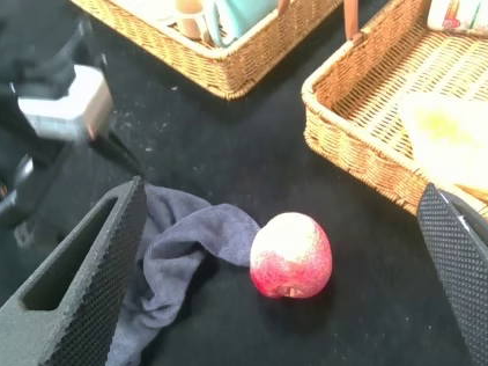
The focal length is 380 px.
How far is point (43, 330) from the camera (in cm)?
7.5
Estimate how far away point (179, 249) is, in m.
0.35
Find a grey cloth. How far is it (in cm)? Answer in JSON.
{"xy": [193, 227], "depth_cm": 34.3}
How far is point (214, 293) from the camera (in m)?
0.35
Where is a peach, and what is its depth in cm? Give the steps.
Pixel: (291, 249)
Edges: (290, 213), (290, 297)
Span in the image = 297 - 213 = 84 px
True span ≈ 6.7 cm
Distance = focal length · true span / span in the image = 380 · 6.7 / 84 = 30.3 cm
